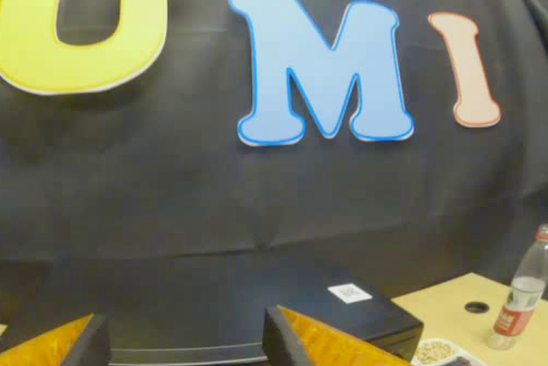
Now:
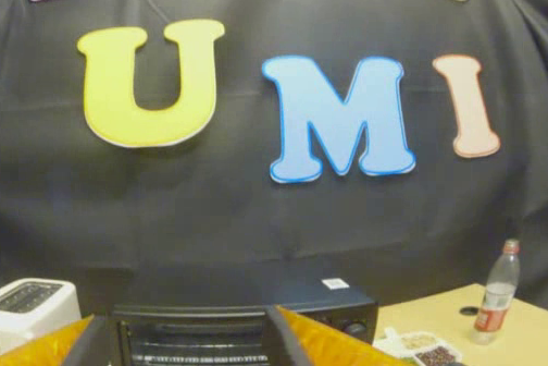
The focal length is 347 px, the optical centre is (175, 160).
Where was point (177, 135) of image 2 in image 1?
[112, 77]
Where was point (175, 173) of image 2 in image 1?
[110, 133]
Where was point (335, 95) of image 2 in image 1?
[321, 38]
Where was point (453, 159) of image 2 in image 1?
[453, 128]
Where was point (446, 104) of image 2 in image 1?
[444, 64]
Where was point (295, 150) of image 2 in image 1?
[270, 104]
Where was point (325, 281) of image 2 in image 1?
[336, 289]
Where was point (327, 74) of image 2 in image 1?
[311, 14]
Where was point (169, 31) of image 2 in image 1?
out of view
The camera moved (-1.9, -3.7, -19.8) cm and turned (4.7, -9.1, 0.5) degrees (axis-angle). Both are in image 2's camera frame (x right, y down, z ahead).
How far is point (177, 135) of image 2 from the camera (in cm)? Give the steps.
Same point in image 1: (112, 77)
Lens distortion: too large to triangulate
Depth: about 72.6 cm
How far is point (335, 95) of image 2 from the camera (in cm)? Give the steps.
Same point in image 1: (321, 38)
Lens distortion: too large to triangulate
Depth: about 72.9 cm
